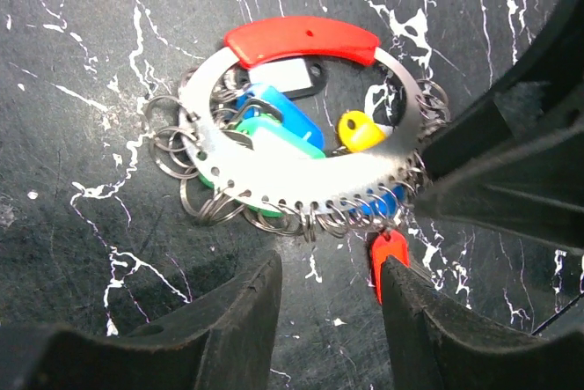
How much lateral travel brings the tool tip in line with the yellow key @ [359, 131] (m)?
Right: 0.015 meters.
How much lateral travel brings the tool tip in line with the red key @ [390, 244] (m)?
Right: 0.033 meters.
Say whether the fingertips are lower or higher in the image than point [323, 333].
Higher.
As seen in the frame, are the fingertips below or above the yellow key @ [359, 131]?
Below.
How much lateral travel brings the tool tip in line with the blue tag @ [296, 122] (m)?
Left: 0.016 meters.
